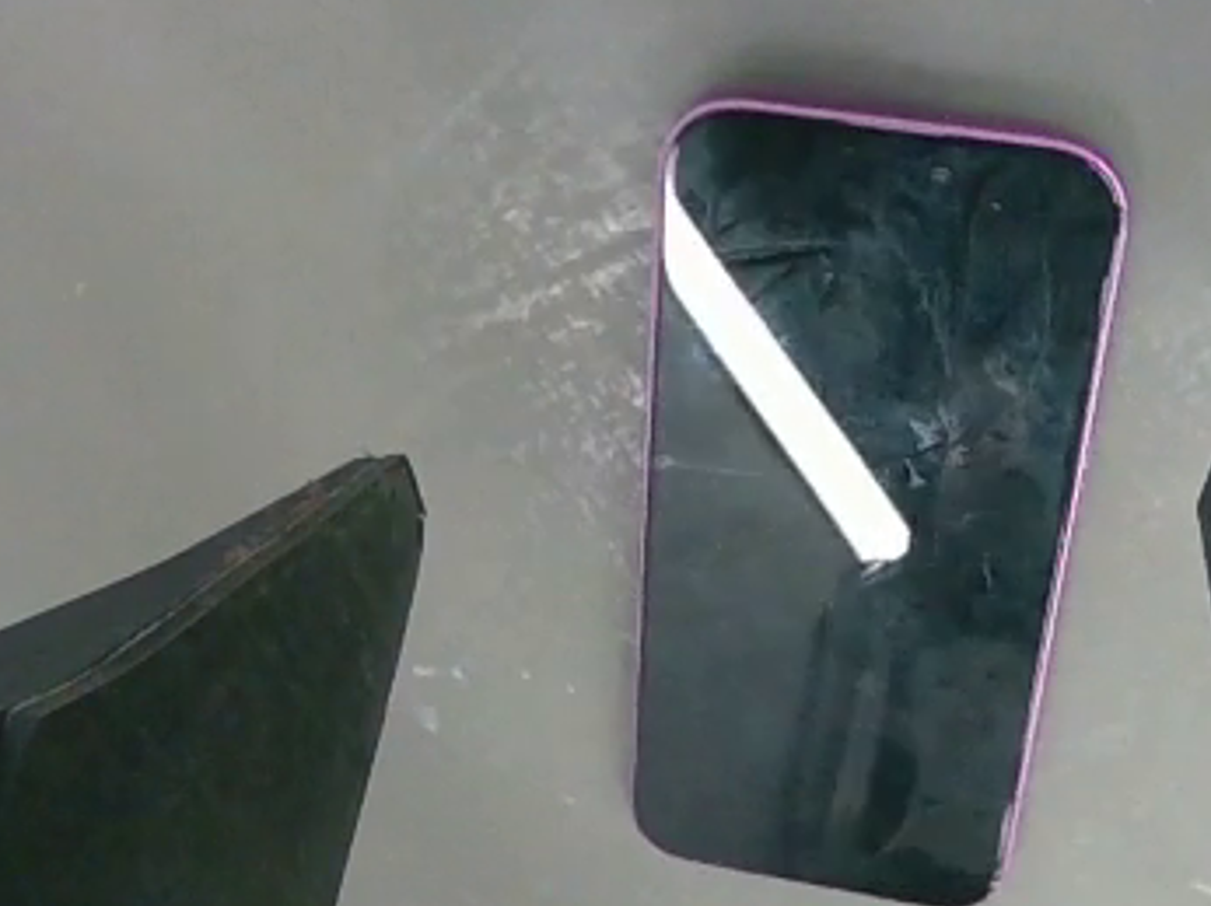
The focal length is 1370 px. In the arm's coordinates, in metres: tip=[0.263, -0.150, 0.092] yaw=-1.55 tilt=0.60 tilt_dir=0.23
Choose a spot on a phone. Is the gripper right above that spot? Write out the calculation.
Phone: pixel (883, 288)
Where the gripper would land: (871, 318)
Offset right in the image ≈ 0.001 m
Offset up in the image ≈ 0.005 m
Image right, in the arm's axes = (cos(yaw), sin(yaw)) = (cos(-1.55), sin(-1.55)) = (0.021, -1.000)
Image up, in the arm's axes = (-sin(yaw), cos(yaw)) = (1.000, 0.021)
Move = offset right * image right + offset up * image up = 0.001 * (0.021, -1.000) + 0.005 * (1.000, 0.021) = (0.005, -0.001) m
New position = tip + move = (0.263, -0.150) + (0.005, -0.001) = (0.268, -0.151) m
Distance to move = sqrt(0.005^2 + (-0.001)^2) = 0.005 m
Lined up (within 0.02 m)? 0.005 < 0.02, so yes
